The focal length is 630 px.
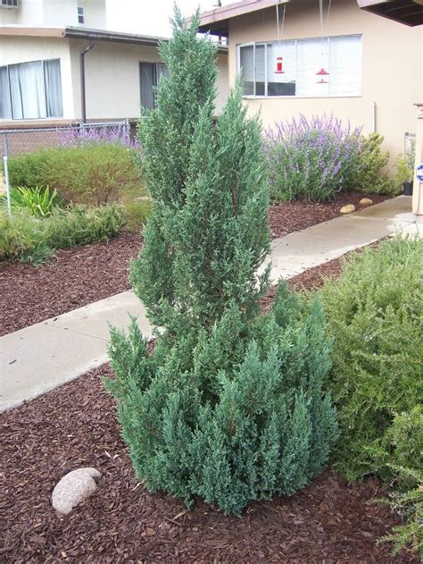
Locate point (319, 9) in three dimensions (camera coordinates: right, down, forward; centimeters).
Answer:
(214, -536, 1251)

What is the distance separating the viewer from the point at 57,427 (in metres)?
3.78

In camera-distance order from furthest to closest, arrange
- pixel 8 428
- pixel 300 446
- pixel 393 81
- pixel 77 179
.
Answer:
pixel 393 81 → pixel 77 179 → pixel 8 428 → pixel 300 446

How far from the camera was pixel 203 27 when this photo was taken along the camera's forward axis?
46.8ft

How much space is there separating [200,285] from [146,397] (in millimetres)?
557

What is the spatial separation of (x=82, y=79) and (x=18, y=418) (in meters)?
15.0

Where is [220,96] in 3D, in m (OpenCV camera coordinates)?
(0.31, -6.10, 20.95)

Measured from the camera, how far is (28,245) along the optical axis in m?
7.49

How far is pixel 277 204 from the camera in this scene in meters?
10.8

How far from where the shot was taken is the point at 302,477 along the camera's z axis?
9.40 feet

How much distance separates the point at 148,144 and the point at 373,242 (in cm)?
558

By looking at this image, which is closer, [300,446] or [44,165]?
[300,446]

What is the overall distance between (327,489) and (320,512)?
0.57ft

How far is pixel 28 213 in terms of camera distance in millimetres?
8820

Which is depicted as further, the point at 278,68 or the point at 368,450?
the point at 278,68

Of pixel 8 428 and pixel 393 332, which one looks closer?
pixel 393 332

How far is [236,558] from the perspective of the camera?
2.63 m

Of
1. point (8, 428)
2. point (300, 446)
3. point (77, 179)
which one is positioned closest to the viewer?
point (300, 446)

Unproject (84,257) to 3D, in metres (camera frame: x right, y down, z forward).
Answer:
(-1.56, -0.30, 7.78)

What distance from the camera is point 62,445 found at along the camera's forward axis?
3.57 m

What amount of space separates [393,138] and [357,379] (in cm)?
1005

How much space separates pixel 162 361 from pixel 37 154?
8.04 meters

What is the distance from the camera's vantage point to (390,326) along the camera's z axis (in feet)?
10.8
